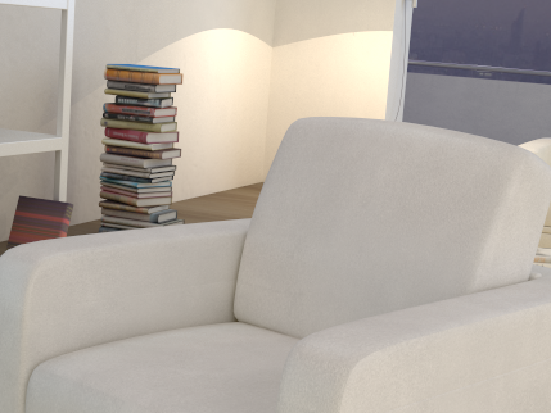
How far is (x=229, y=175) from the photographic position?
6.23 metres

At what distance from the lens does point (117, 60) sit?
498 centimetres

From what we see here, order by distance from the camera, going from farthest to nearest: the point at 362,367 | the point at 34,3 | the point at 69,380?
the point at 34,3, the point at 69,380, the point at 362,367

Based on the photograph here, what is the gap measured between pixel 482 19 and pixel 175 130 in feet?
30.9

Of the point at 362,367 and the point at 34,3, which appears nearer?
the point at 362,367

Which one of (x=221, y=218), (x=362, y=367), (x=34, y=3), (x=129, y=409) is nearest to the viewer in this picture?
(x=362, y=367)

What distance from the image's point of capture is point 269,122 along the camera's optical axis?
662 centimetres

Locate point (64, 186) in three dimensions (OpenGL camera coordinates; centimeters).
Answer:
(-72, 7, -387)

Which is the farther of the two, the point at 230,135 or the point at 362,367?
the point at 230,135

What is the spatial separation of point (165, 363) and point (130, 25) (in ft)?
10.2

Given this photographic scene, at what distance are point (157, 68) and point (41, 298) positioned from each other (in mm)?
2328

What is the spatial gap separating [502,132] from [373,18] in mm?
3790

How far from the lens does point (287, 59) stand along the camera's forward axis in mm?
6532

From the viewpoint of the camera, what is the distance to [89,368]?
84.5 inches

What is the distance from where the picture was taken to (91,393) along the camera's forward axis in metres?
2.07

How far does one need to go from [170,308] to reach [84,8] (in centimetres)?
251

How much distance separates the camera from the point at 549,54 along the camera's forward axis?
45.1ft

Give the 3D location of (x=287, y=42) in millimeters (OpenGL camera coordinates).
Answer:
(66, 935, -6519)

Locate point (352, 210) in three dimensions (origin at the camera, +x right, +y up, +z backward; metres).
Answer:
(0.16, -0.01, -2.40)

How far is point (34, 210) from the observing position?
383 centimetres

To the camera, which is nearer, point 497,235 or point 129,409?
point 129,409

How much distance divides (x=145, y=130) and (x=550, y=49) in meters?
10.1

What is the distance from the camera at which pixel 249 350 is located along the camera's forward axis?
2.29 meters
